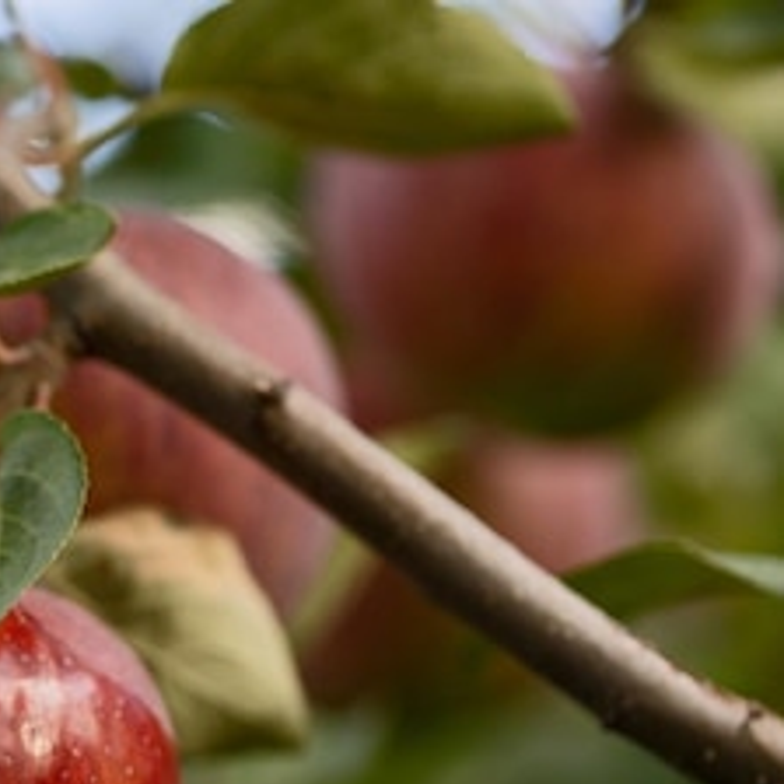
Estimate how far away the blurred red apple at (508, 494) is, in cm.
122.8
